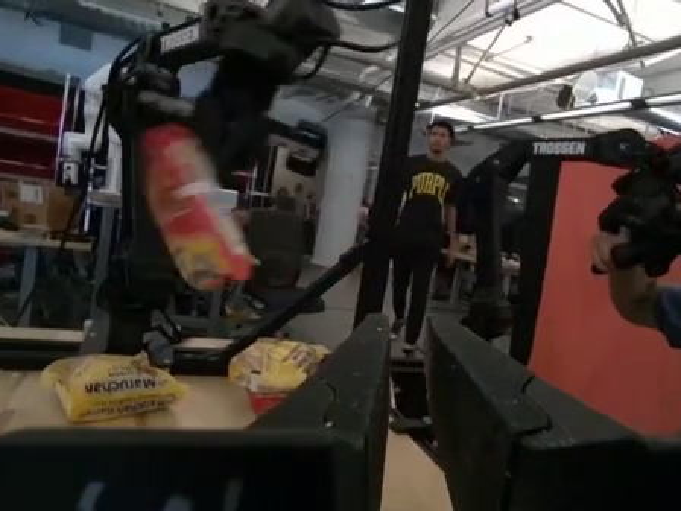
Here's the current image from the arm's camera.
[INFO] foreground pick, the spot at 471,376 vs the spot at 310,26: spot at 471,376
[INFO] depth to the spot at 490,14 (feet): 10.9
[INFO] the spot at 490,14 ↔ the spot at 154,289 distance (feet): 11.1
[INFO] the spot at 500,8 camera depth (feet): 10.6
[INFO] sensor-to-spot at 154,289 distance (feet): 2.3
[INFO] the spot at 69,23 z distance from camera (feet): 14.3
